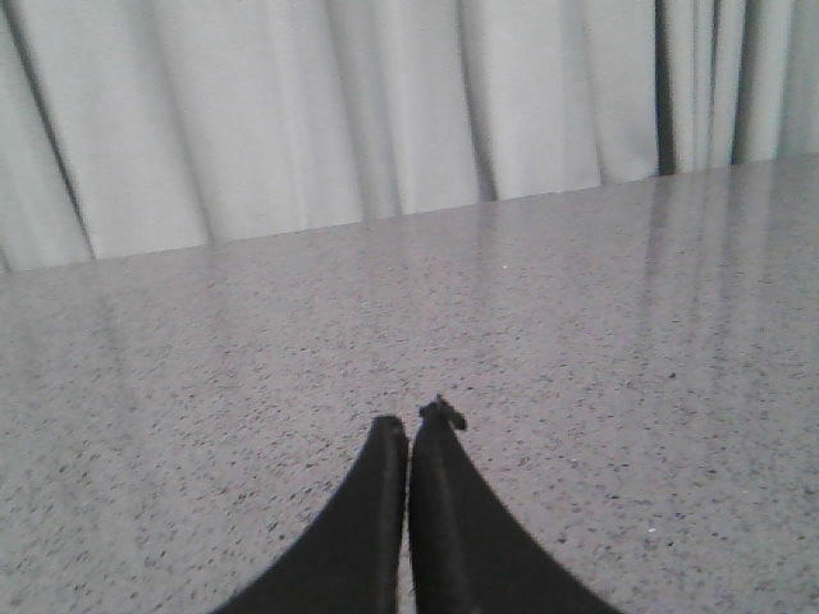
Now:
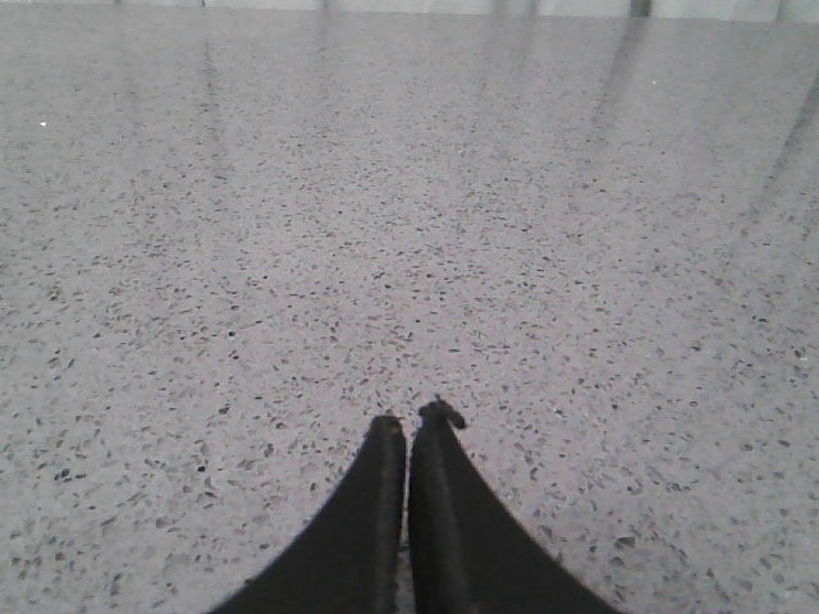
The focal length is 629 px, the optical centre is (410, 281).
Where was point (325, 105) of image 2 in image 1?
[214, 347]
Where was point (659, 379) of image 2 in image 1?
hidden
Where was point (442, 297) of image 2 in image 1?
hidden
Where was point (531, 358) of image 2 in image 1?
hidden
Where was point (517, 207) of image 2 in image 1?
hidden
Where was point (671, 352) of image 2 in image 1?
hidden
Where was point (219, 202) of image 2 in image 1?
[111, 480]
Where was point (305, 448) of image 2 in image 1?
out of view
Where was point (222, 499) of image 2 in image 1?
out of view
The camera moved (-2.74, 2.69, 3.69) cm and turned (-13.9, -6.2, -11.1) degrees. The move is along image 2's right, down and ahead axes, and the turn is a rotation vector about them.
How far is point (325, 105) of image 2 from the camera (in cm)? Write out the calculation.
Match in image 1: (214, 347)
Lens distortion: small
Without the rotation = (214, 347) rotated by (13.9, 6.2, 11.1) degrees = (291, 163)
Parallax in y = 163 - 105 = 58 px
Pixels from centre = 163 - 281 = -118 px
Depth = (focal length * move down - pixels from centre * move ahead) / parallax = (629 * 2.69 - (-118) * 3.69) / 58 = (1692.01 - (-435.42)) / 58 = 2127.43 / 58 = 36.7 cm
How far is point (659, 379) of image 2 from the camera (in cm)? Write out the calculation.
Match in image 1: hidden, so can't triangulate
Depth ≈ 19.4 cm
